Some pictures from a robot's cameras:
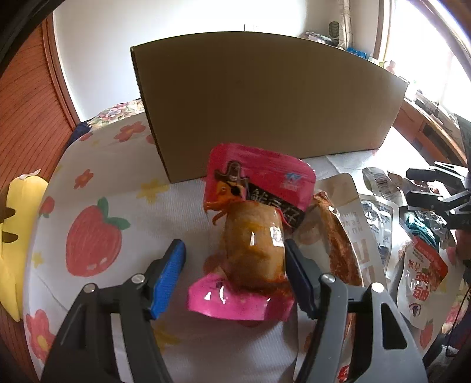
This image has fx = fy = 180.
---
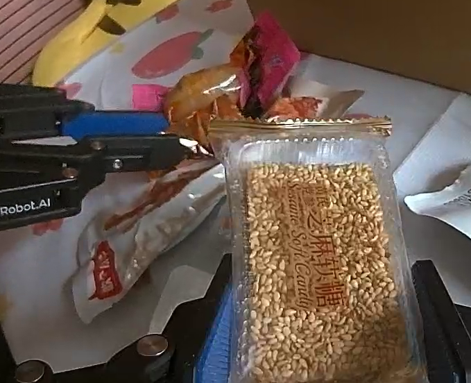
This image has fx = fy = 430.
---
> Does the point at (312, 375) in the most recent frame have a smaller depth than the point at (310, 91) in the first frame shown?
Yep.
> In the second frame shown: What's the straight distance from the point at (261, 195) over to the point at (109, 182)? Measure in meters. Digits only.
0.173
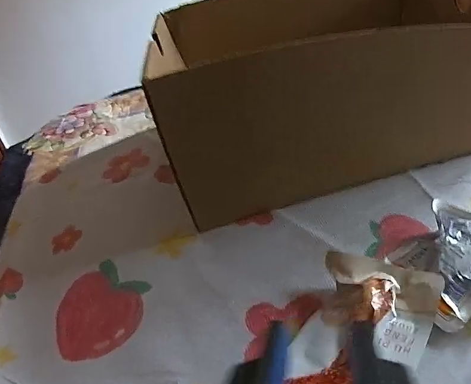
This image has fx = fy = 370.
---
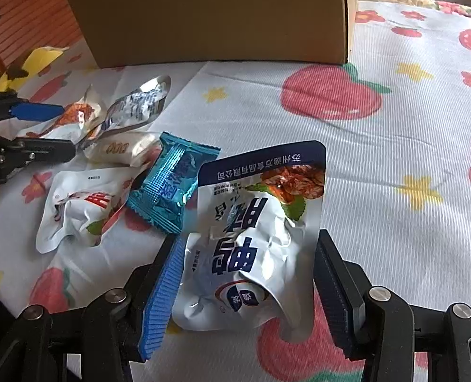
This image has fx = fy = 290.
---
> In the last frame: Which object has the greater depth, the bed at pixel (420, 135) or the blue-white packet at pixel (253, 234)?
bed
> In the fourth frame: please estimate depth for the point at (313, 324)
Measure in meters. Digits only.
0.106
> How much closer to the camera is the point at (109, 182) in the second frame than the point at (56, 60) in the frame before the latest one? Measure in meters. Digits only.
1.476
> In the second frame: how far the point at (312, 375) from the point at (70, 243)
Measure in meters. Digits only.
0.191
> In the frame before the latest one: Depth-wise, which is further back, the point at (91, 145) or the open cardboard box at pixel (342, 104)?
point at (91, 145)
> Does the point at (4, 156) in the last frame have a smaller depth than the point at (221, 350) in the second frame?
Nope.
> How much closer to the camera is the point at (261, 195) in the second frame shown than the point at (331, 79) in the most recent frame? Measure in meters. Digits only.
0.086
